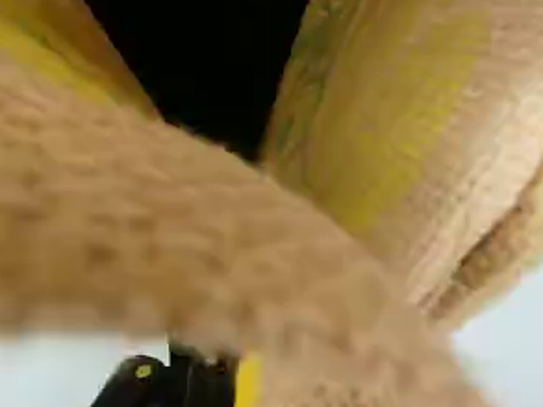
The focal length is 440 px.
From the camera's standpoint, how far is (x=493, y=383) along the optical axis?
2.656 ft

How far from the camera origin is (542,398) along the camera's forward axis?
0.83 meters

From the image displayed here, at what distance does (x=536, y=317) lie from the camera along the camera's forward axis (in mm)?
792

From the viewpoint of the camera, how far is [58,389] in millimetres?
794
